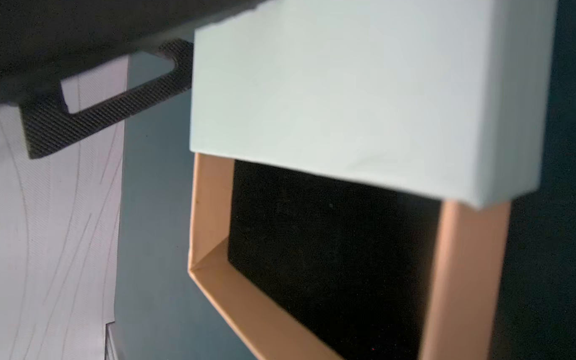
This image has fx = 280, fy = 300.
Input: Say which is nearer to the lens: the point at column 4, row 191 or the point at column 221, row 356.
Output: point at column 221, row 356
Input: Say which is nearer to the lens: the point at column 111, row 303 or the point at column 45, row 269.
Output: point at column 45, row 269
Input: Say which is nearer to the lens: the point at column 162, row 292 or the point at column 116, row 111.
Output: point at column 116, row 111
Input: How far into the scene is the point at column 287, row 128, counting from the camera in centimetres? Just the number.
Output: 6.1
